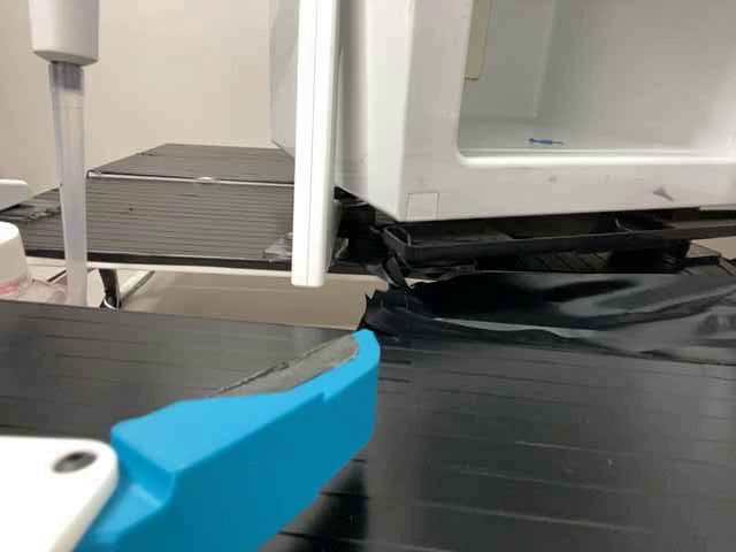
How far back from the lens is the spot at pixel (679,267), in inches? 16.2 inches
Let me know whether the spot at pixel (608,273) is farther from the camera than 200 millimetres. Yes
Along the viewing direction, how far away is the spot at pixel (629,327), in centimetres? 32.5 centimetres
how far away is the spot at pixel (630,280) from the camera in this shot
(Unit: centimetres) 36.5 centimetres
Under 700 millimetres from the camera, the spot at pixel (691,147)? Yes
